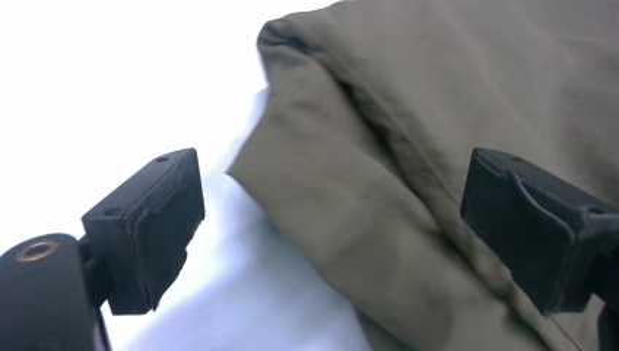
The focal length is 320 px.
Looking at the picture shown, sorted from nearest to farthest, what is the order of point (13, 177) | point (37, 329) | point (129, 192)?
1. point (37, 329)
2. point (129, 192)
3. point (13, 177)

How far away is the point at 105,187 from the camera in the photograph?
0.131 metres

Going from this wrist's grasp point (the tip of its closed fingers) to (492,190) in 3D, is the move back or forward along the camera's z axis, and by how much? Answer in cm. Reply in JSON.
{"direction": "back", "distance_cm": 2.7}

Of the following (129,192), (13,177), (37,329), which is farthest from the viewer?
(13,177)

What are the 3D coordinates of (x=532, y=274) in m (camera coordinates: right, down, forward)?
(0.052, 0.023, 0.073)

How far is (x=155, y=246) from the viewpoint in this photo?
72mm

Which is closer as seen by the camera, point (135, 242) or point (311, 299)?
point (135, 242)

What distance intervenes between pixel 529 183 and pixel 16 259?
0.361 ft

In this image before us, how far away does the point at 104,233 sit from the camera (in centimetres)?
6.4

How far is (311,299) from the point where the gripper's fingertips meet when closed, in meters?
0.057

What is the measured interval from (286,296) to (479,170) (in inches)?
3.55

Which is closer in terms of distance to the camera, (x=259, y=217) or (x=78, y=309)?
(x=78, y=309)

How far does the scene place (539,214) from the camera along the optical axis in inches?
2.79

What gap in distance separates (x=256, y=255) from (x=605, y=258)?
113 millimetres

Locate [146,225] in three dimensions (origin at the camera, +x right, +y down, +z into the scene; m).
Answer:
(-0.036, 0.011, 0.069)

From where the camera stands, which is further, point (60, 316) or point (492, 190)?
point (492, 190)

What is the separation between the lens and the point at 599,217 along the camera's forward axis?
0.202 ft

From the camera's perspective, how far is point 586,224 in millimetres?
62

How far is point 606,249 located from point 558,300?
0.014m

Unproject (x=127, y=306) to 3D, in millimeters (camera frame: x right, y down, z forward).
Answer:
(-39, 28, 68)

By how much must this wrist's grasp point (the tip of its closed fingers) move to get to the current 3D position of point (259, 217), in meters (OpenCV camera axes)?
(-0.033, 0.017, 0.034)

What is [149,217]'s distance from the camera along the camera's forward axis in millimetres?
71

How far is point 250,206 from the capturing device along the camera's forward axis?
0.146 meters

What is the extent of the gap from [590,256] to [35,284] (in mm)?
107

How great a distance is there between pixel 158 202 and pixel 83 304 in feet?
0.091

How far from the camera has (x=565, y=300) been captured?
0.066m
